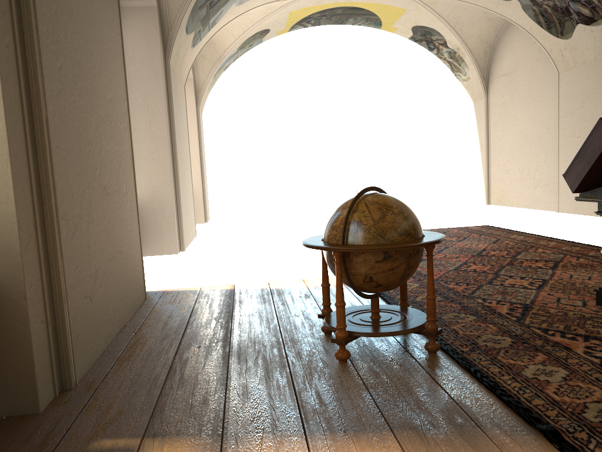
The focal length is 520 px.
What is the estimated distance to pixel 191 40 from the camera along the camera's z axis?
1306 cm

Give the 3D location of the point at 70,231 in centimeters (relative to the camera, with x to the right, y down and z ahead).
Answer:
(-191, -5, 432)

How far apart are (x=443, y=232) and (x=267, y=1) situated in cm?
892

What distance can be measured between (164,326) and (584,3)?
13.4 meters

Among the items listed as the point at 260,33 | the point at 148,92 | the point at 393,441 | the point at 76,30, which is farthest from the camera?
the point at 260,33

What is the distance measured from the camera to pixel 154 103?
1108 centimetres

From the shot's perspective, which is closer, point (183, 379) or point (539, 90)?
point (183, 379)

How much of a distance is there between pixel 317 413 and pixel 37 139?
2839 millimetres

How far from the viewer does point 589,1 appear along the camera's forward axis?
42.8ft

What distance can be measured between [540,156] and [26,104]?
1655cm

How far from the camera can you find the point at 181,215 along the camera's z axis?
11.9m

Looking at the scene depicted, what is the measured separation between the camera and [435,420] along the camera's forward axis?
10.8ft

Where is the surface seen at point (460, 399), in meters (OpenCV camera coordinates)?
(1.09, 1.11, 3.56)

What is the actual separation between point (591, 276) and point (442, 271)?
197 centimetres

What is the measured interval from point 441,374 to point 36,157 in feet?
11.4

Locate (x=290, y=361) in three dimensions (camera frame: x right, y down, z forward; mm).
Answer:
(-93, 1069, 4475)

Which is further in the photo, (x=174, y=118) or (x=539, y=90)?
(x=539, y=90)

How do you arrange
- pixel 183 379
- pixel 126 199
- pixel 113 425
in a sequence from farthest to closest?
pixel 126 199, pixel 183 379, pixel 113 425

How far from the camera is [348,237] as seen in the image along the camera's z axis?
4.35 meters

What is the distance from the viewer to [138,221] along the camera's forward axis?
707 centimetres

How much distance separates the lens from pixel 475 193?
2177 cm

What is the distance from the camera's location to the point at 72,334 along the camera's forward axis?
4.16m
